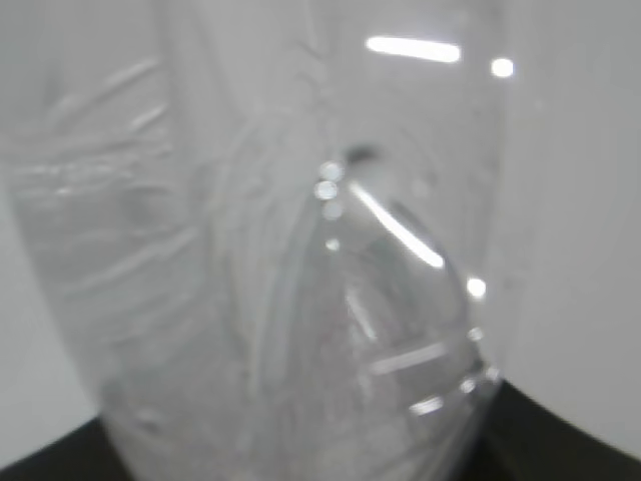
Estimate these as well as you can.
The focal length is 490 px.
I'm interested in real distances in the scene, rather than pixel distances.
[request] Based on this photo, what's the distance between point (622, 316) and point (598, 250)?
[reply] ~4.4 cm
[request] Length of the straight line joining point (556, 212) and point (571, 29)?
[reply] ~13.4 cm
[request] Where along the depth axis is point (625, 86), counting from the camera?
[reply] ~34.3 cm
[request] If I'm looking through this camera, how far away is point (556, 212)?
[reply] ~33.2 cm
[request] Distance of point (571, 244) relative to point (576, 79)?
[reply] ~11.6 cm
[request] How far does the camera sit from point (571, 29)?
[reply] ~35.4 cm
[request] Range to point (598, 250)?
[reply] ~32.7 cm
